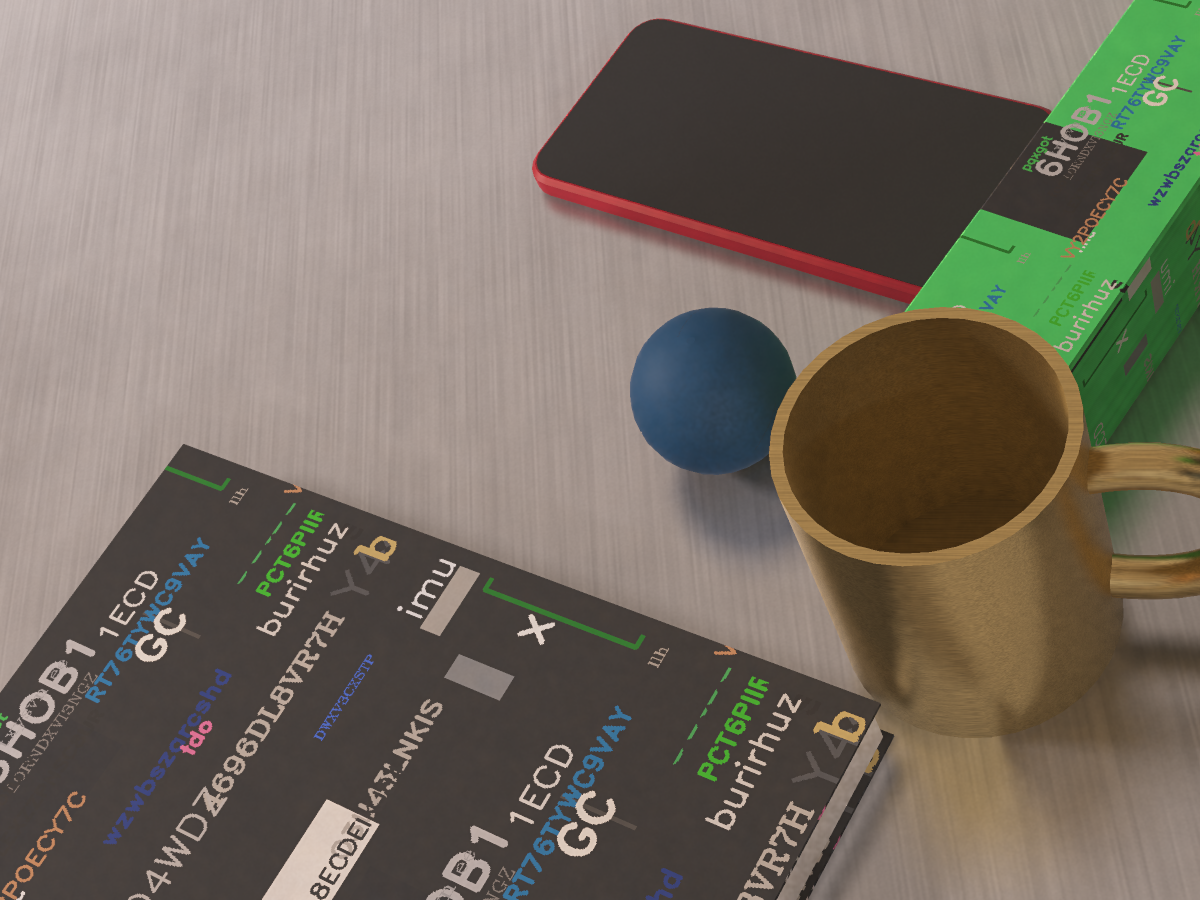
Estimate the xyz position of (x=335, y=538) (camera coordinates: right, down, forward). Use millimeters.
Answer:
(-70, 23, 543)

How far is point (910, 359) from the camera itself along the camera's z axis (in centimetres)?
46.0

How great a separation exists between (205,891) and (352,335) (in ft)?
0.601

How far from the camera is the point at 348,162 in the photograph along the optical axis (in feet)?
2.145

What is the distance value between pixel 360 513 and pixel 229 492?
43mm

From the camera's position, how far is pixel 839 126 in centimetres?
58.5

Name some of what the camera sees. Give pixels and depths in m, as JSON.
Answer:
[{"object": "ball", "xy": [710, 390], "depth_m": 0.505}]

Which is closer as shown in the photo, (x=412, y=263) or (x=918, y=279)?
(x=918, y=279)

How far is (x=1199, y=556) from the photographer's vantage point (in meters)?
0.450

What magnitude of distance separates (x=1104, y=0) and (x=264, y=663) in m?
0.304

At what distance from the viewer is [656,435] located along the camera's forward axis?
51.6cm

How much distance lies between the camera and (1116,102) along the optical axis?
1.688 ft

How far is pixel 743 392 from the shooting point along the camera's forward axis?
506 mm

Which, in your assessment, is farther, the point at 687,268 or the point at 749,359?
the point at 687,268

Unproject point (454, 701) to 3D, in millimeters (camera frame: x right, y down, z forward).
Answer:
(-36, 61, 501)

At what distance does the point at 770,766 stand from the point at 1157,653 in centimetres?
9.3

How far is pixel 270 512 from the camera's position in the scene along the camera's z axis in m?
0.556
